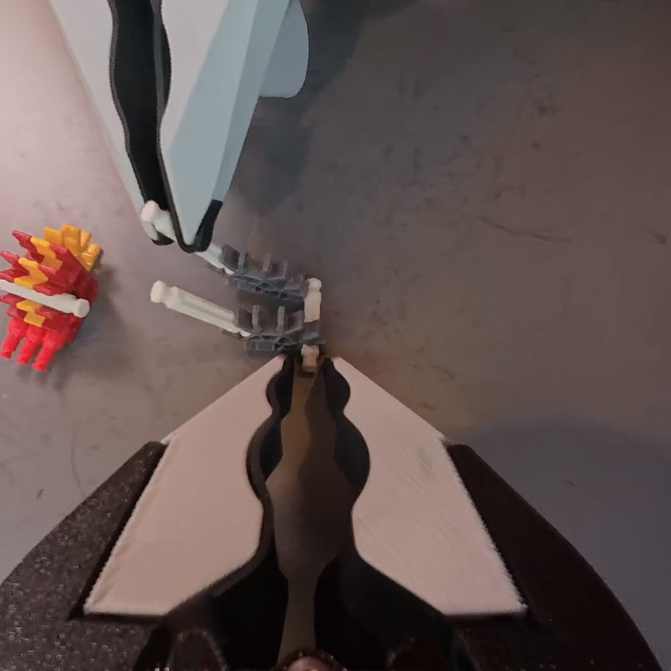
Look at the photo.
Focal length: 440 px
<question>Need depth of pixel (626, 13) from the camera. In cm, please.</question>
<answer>approx. 23.3cm</answer>
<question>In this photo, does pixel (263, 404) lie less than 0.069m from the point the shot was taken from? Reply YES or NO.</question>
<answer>NO</answer>
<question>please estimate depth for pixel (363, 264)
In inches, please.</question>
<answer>approx. 6.8in</answer>
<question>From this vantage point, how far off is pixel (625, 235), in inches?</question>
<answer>approx. 7.4in</answer>
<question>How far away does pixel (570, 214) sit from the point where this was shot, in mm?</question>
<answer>approx. 190mm</answer>
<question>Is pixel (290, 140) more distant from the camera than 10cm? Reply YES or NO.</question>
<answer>YES</answer>
